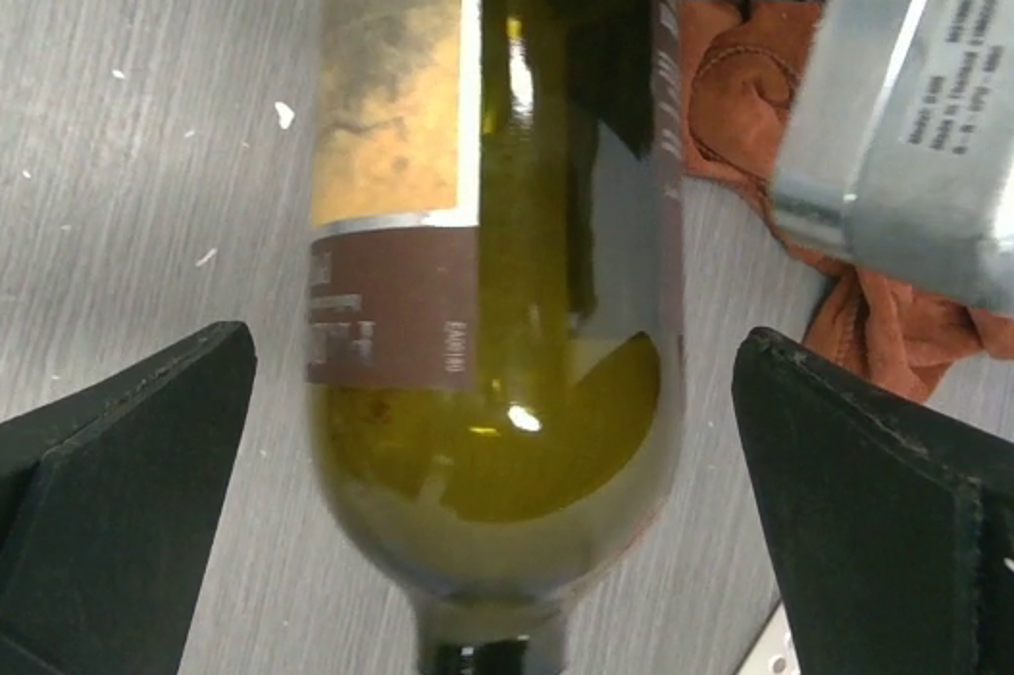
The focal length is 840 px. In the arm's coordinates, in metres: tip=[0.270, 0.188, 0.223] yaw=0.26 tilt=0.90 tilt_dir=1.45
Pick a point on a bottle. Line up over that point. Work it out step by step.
Bottle: at (497, 106)
Going straight down, the gripper lands at: (484, 343)
Offset right in the image ≈ -0.003 m
Offset up in the image ≈ 0.041 m
Image right, in the arm's axes = (cos(yaw), sin(yaw)) = (cos(0.26), sin(0.26)) = (0.966, 0.257)
Image up, in the arm's axes = (-sin(yaw), cos(yaw)) = (-0.257, 0.966)
Move = offset right × image right + offset up × image up = -0.003 × (0.966, 0.257) + 0.041 × (-0.257, 0.966) = (-0.013, 0.039) m
Target = tip + move = (0.270, 0.188) + (-0.013, 0.039) = (0.257, 0.227) m
Distance to move = √((-0.013)² + 0.039²) = 0.041 m
Already lined up (within 0.02 m)? 0.041 ≥ 0.02, so no
